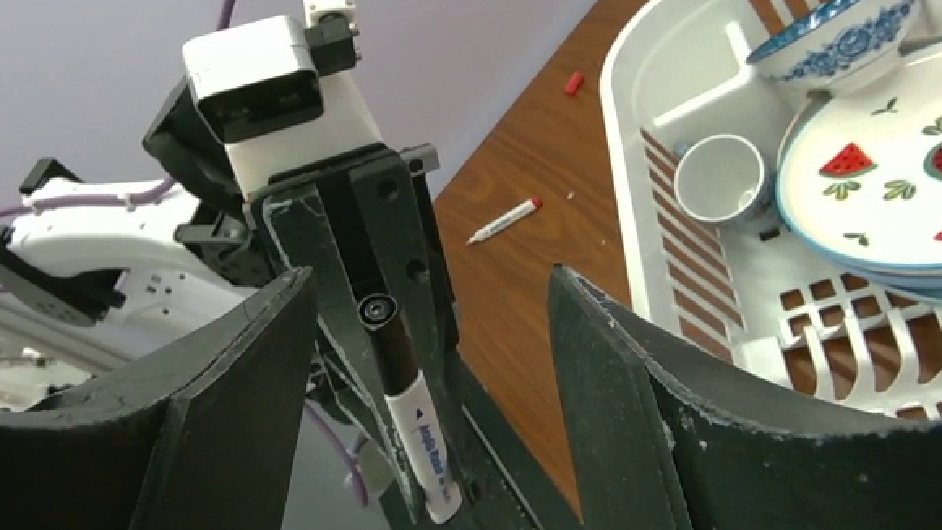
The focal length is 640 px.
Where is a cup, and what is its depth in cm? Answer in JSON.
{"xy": [723, 177], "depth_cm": 48.9}
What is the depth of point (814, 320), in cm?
45.9
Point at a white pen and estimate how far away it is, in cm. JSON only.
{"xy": [529, 206], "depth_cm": 75.5}
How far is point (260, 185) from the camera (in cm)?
24.5
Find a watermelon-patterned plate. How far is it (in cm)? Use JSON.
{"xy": [861, 169], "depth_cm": 42.4}
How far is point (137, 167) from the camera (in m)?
0.774
